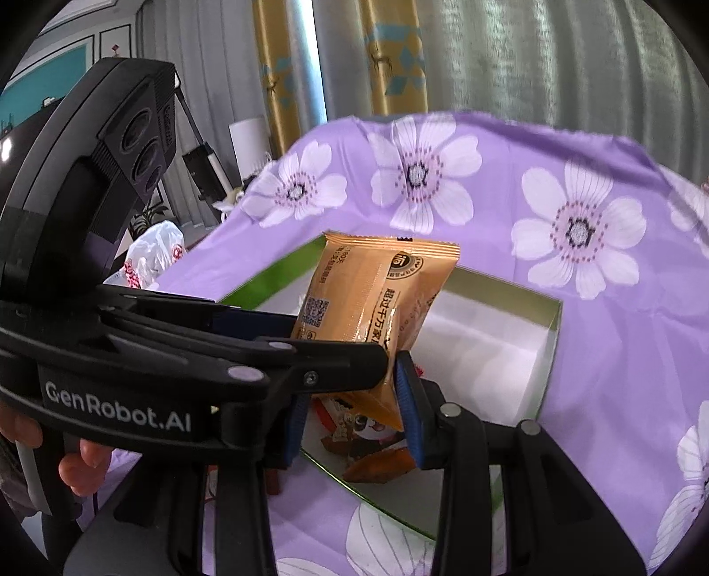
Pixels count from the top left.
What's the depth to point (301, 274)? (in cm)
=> The camera is 30.7cm from point (301, 274).
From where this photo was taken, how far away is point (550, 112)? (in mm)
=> The camera is 499mm from point (550, 112).
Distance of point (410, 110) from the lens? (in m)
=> About 0.754m from the camera.
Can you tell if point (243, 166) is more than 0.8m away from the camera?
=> Yes
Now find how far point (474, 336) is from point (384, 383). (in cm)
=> Somewhere around 18.4cm.
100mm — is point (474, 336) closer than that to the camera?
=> No
